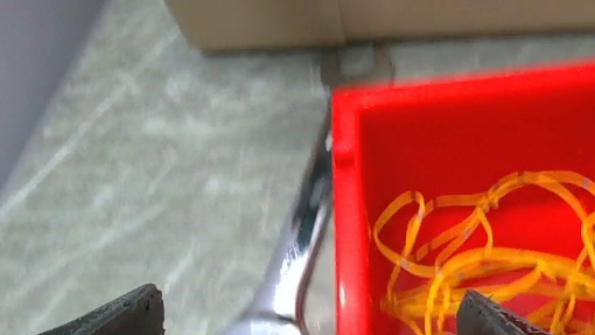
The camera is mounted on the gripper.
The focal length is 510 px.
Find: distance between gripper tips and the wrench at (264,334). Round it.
My estimate: 8 cm.
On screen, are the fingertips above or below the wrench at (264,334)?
In the 2D image, the fingertips are above the wrench at (264,334).
